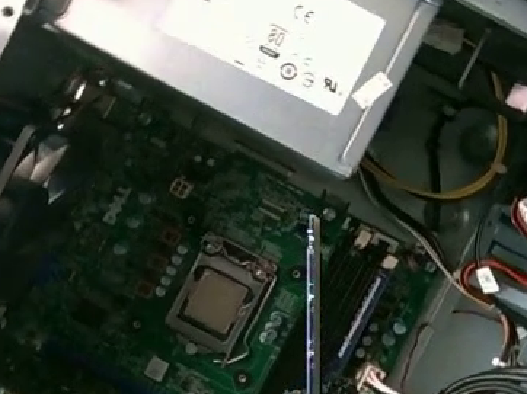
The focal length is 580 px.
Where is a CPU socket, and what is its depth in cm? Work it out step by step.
Pixel: (227, 285)
Opposite edges: (199, 345), (244, 250)
Span in the image = √((244 − 199)² + (345 − 250)²) = 105 px
Actual span ≈ 6.6 cm
Depth = focal length × actual span ÷ span in the image = 580 × 6.6 ÷ 105 = 36.5 cm
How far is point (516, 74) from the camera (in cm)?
23.0
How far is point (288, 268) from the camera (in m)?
0.368
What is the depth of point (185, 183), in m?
0.358
